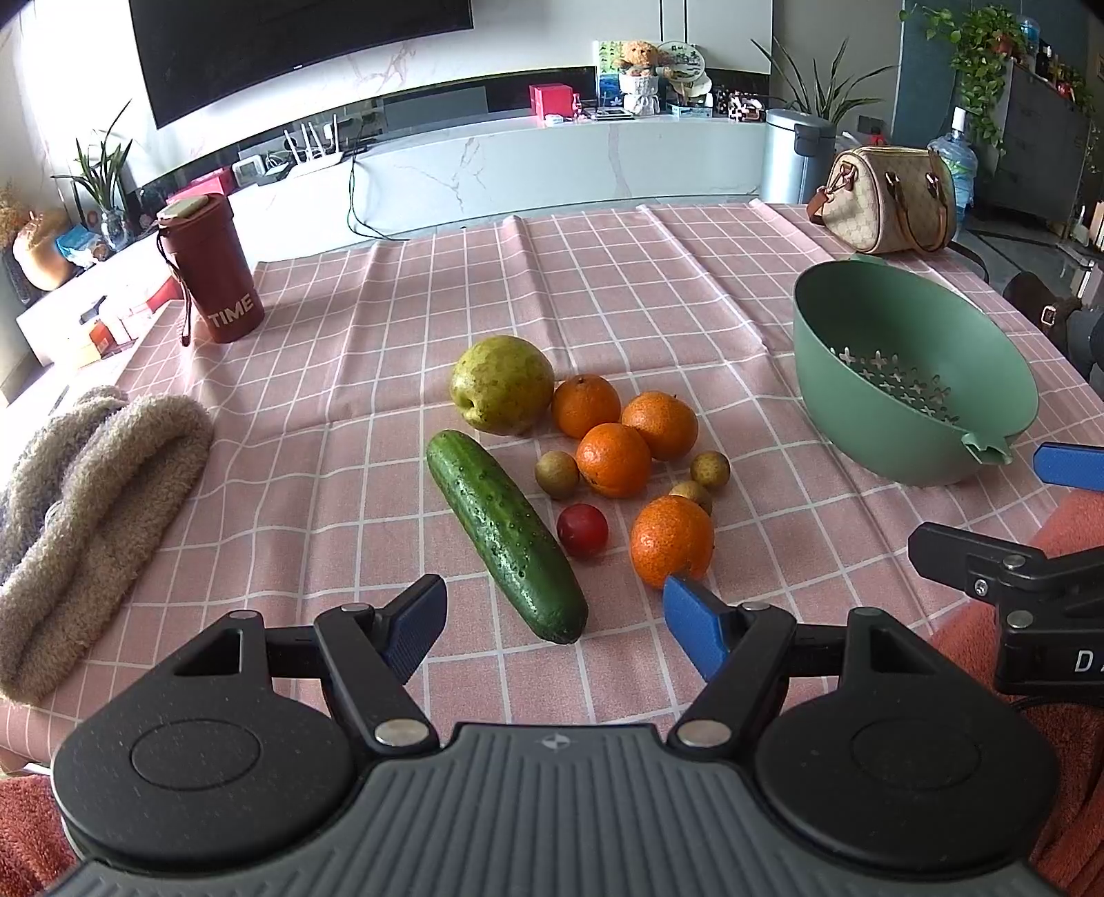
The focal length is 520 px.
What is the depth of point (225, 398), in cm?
39.5
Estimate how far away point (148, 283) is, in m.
1.387
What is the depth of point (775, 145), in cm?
134.9
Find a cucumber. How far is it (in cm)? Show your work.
Pixel: (505, 535)
Edge pixels: (478, 554), (540, 517)
Size in the image = sqrt((540 - 478)^2 + (554 - 517)^2) = 72 px
Physical size ≈ 3.6 cm
Depth = focal length * physical size / size in the image = 520 * 3.6 / 72 = 26.0 cm
